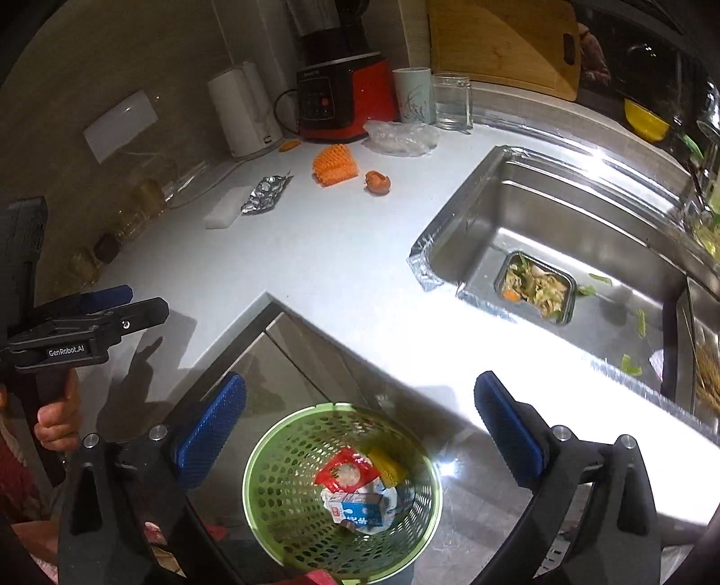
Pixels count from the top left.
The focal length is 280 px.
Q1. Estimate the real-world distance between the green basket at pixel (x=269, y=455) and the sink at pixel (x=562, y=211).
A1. I'd say 67.2 centimeters.

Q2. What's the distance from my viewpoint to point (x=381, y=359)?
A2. The camera is 22.3 centimeters from point (x=381, y=359).

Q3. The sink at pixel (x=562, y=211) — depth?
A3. The depth is 42.1 centimeters.

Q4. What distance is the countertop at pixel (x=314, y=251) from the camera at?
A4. Depth: 32.1 centimeters.

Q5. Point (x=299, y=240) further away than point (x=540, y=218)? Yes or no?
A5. no

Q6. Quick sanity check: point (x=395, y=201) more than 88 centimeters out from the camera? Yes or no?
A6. no

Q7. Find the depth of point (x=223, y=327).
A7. The depth is 27.7 centimeters.

